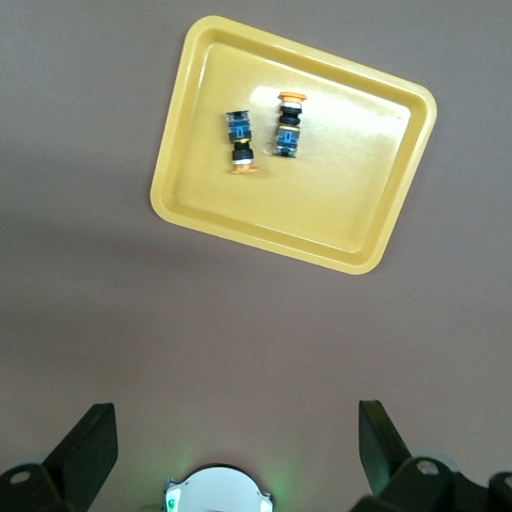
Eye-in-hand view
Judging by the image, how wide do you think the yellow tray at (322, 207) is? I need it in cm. 33.1 cm
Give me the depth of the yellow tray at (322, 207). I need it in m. 0.589 m
